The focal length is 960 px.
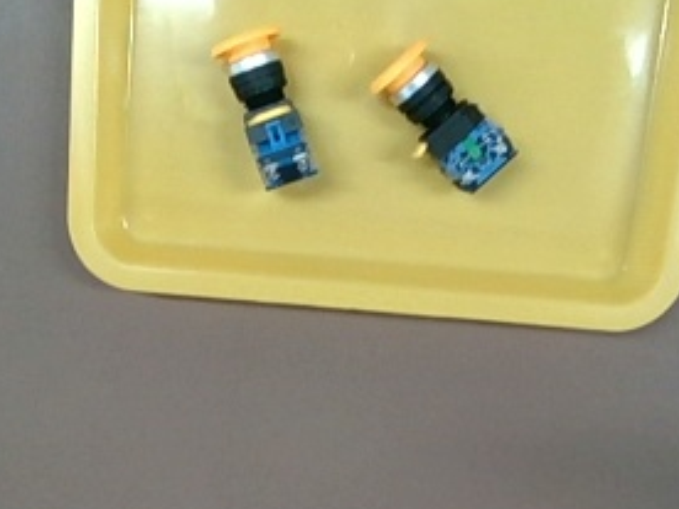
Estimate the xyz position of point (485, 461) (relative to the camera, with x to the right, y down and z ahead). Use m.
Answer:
(0.086, 0.122, 0.556)

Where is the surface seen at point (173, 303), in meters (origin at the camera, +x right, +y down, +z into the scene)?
(-0.096, 0.029, 0.546)

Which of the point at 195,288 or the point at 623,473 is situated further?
the point at 623,473

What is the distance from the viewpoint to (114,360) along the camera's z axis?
54.9 centimetres

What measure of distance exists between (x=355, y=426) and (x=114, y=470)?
147 millimetres

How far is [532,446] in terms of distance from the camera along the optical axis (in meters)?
0.56

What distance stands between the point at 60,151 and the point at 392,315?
0.682 ft

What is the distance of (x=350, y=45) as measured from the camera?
53.6 centimetres

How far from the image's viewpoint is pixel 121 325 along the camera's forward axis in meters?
0.55

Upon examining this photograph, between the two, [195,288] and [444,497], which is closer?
[195,288]

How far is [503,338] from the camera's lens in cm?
54.9

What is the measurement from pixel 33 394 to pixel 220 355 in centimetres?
11.4

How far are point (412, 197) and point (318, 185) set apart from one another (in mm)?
53

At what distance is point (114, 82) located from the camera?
0.53 metres

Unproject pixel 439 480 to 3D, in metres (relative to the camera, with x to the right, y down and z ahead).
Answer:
(0.059, 0.135, 0.556)

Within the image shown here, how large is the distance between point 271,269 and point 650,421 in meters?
0.24

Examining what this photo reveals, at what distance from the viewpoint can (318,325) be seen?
21.57 inches

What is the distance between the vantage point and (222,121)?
53.9cm

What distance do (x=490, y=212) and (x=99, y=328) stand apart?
0.763 feet

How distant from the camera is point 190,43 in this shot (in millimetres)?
535
